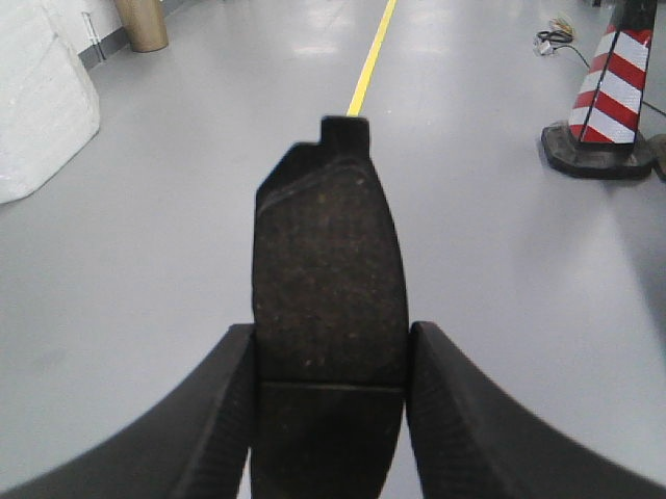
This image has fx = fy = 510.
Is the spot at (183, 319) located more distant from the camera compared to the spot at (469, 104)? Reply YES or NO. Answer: NO
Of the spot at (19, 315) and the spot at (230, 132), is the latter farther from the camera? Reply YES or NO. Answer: YES
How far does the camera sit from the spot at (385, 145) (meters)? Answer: 2.21 metres
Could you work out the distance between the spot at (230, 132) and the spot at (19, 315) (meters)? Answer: 1.20 metres
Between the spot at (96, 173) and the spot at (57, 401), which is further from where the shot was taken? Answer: the spot at (96, 173)
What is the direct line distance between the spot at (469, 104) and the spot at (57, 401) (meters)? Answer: 2.06 metres
